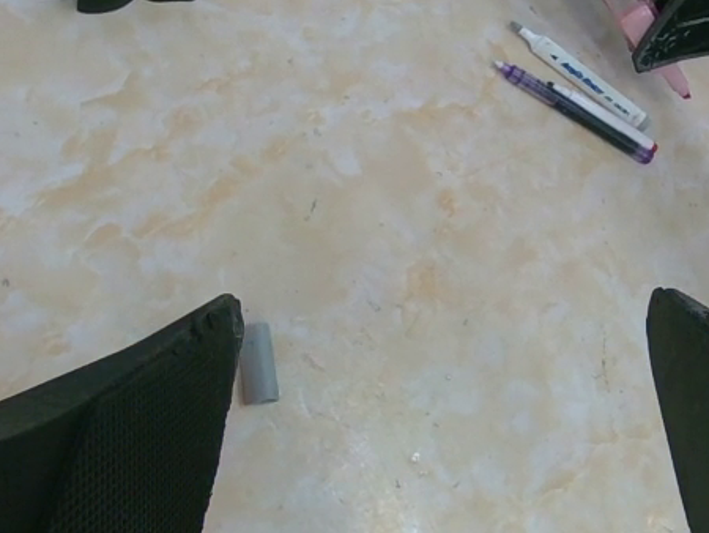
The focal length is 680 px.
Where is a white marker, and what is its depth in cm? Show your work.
Position in the image: (547, 51)
Edges: (511, 23), (645, 123)
Span in pixels = √((645 − 511)² + (123 − 23)²) = 167 px
Real span ≈ 10.8 cm
Distance from the camera = focal length × real span / span in pixels = 680 × 10.8 / 167 = 44.0 cm
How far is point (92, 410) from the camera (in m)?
0.085
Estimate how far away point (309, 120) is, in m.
0.326
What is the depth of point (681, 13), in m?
0.403
